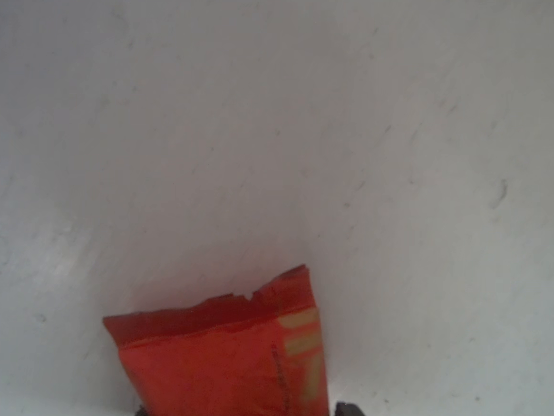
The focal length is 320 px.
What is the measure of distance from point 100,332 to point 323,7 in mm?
103

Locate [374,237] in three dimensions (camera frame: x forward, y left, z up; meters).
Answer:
(0.101, -0.029, -0.009)

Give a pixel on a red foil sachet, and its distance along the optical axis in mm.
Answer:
(224, 371), 75 mm

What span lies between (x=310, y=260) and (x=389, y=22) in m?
0.063

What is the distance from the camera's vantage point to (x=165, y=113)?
0.081 metres

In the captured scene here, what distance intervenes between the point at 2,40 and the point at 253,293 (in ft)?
0.283

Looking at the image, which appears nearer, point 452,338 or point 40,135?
point 40,135

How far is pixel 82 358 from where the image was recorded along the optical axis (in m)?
0.086

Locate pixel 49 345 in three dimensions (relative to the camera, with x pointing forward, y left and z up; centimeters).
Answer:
(8.3, 6.7, -3.8)

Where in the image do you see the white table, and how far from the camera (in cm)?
[195, 124], 8.3 cm

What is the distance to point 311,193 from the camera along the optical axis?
0.309ft

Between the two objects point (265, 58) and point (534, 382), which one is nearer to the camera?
point (265, 58)

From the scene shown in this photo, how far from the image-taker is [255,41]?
0.084 metres

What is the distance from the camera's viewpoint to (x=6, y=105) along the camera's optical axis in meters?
0.071

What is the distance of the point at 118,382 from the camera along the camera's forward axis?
0.091 metres

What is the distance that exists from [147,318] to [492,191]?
0.109 meters

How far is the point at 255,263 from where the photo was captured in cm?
9.4

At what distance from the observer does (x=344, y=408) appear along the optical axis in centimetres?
8.5

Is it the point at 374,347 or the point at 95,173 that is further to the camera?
the point at 374,347
